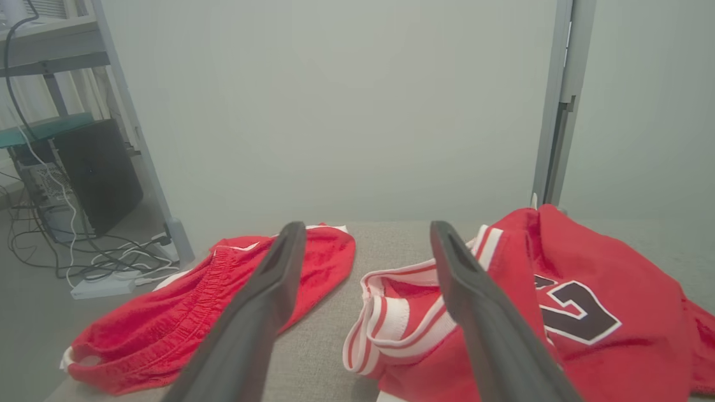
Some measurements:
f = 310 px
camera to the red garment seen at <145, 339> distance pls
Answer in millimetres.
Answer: 260
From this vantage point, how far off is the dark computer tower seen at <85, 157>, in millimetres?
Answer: 1259
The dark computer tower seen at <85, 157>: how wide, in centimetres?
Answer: 49.1
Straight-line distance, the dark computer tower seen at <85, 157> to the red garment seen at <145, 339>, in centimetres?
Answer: 145.8
